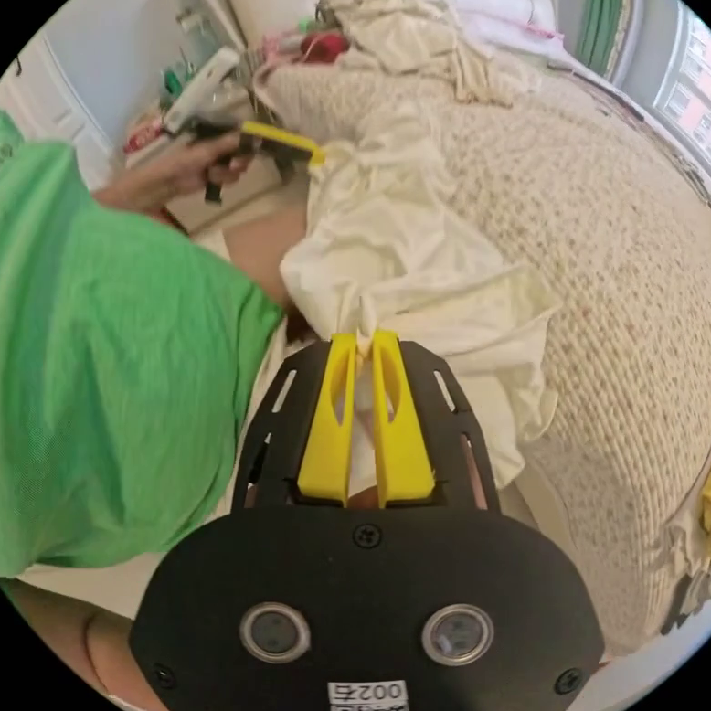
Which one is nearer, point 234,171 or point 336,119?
point 234,171

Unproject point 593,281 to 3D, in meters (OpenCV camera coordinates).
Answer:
(0.269, -0.079, 0.205)

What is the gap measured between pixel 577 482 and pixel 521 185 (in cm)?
43.5

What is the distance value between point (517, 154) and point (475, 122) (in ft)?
0.39

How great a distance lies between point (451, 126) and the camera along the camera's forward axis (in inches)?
11.95

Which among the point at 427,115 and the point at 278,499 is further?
the point at 427,115

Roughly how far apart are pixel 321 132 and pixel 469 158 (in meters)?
0.42

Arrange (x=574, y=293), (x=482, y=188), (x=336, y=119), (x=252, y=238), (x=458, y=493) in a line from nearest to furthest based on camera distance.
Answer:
1. (x=458, y=493)
2. (x=574, y=293)
3. (x=482, y=188)
4. (x=252, y=238)
5. (x=336, y=119)

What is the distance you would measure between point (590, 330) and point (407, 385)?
10.66 inches

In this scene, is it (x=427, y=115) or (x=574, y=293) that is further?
(x=427, y=115)

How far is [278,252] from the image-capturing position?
0.32 metres

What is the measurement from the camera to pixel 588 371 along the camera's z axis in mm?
214

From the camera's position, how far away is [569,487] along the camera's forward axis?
0.29m

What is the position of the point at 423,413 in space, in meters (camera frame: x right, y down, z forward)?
(0.021, 0.019, 0.079)

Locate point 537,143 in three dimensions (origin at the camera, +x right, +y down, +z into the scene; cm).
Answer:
(31.8, -36.6, 27.8)

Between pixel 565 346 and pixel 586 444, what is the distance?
0.13 metres

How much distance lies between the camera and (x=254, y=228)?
1.090 feet

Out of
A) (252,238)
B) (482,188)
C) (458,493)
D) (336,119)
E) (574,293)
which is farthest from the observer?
(336,119)

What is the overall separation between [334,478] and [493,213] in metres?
0.34

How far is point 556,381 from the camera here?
0.806ft

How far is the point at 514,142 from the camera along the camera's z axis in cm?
28.0

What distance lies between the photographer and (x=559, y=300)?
22.6 centimetres

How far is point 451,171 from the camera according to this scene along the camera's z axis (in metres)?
0.29
